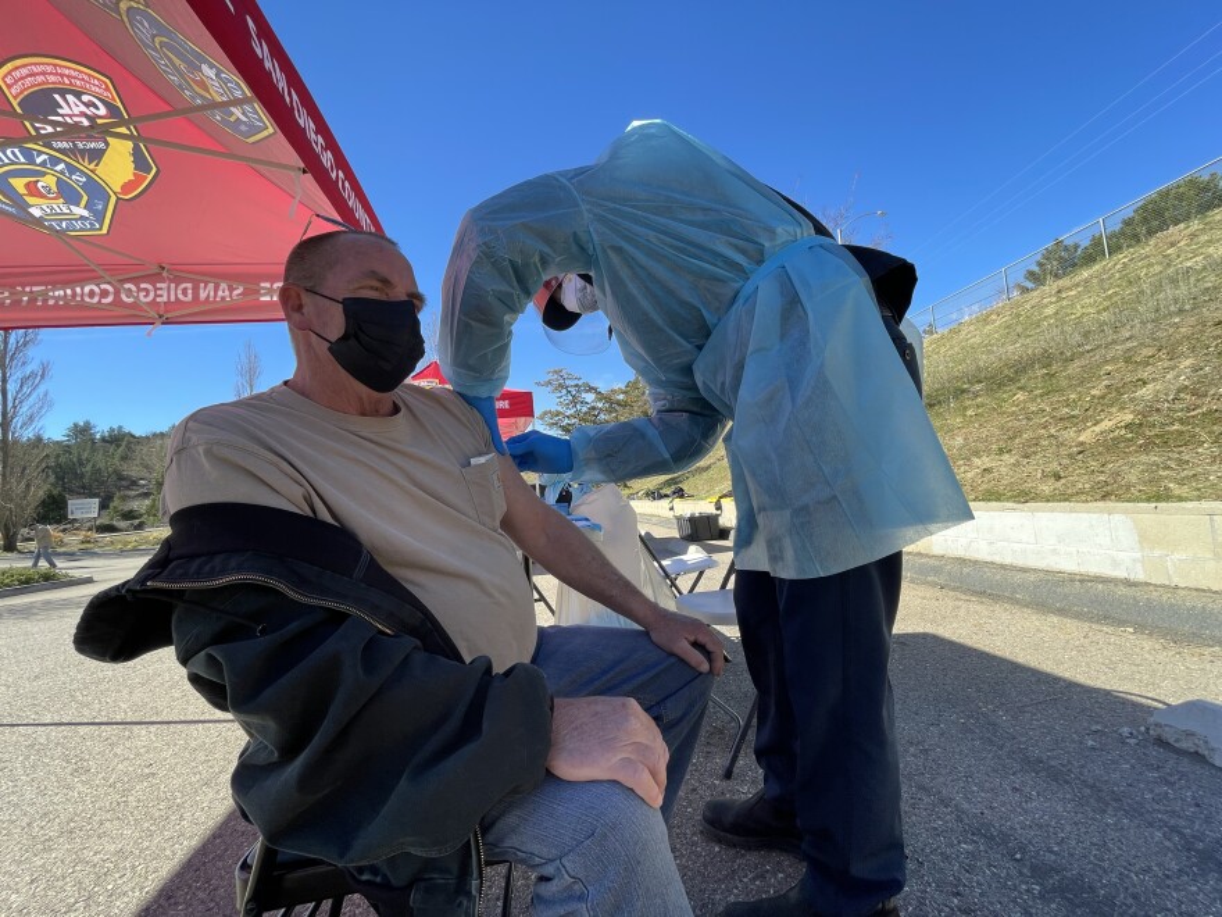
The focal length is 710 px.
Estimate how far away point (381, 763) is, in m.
0.680
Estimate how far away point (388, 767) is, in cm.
68.1
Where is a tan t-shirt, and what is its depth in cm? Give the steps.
Position in the image: (375, 496)
Edge pixels: (200, 410), (528, 585)
Size in the image = sqrt((528 - 200)^2 + (585 - 410)^2) = 372 px
True size ≈ 49.2 cm
Depth = focal length * true size / size in the image = 710 * 49.2 / 372 = 93.9 cm
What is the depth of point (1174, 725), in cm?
162.6
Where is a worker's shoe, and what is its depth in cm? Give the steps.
Position in the image: (751, 824)
Edge pixels: (703, 813), (800, 835)
Size in the image = sqrt((800 - 703)^2 + (835 - 813)^2) = 99 px
True size ≈ 18.8 cm
Depth = focal length * true size / size in the image = 710 * 18.8 / 99 = 134.8 cm
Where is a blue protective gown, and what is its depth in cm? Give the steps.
Position in the image: (715, 346)
Edge pixels: (511, 188), (949, 525)
Size in the image = sqrt((949 - 511)^2 + (525 - 188)^2) = 553 px
True size ≈ 86.6 cm
Depth = focal length * true size / size in the image = 710 * 86.6 / 553 = 111.2 cm
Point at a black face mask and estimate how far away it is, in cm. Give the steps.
Position in the image: (377, 341)
Edge pixels: (307, 286), (407, 375)
Size in the image = sqrt((407 - 307)^2 + (375 - 286)^2) = 134 px
True size ≈ 20.0 cm
Depth = focal length * true size / size in the image = 710 * 20.0 / 134 = 106.0 cm
